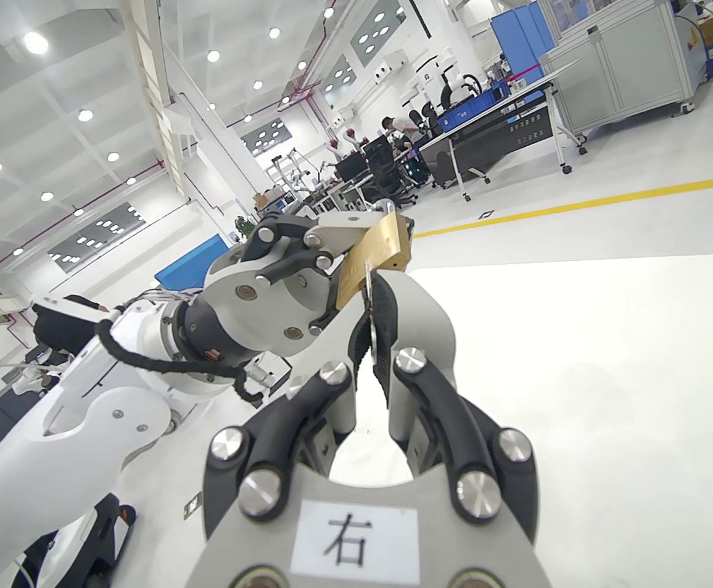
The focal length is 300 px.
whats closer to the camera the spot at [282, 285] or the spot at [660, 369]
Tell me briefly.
The spot at [282, 285].
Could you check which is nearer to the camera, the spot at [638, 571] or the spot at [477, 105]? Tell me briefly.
The spot at [638, 571] is closer.
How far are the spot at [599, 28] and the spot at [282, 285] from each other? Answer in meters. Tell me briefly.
They're about 3.28 metres apart.
